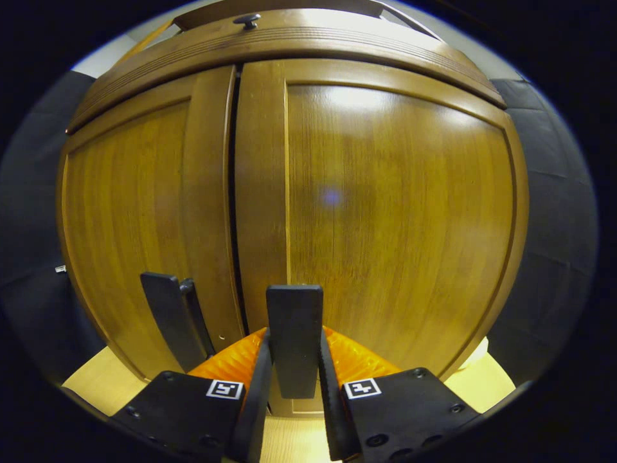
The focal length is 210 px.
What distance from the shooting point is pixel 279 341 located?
10.0 centimetres

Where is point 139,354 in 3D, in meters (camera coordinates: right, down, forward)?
(-0.234, 0.198, 0.165)

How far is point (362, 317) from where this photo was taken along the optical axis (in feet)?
0.485

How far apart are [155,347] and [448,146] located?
0.371 metres

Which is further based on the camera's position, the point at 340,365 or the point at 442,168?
the point at 442,168

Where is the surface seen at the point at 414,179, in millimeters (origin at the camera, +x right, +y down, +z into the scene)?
(72, -40, 123)

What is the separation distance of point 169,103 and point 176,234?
0.125 meters

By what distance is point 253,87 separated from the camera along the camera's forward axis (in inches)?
3.86

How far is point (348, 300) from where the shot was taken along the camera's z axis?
144mm

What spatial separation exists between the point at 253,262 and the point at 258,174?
0.198 feet

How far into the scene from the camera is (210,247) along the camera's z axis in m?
0.123

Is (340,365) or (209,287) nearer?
(340,365)

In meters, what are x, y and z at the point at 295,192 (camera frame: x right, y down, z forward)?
(-0.008, -0.028, 0.127)

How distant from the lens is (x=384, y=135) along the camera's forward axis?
11.7cm

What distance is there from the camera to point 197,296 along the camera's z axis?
5.09 inches

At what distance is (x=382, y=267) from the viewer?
0.139m

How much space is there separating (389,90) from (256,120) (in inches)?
3.90

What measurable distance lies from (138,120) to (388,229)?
23.2 cm

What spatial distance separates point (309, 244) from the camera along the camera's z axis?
0.446 ft

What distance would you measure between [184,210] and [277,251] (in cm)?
7.6
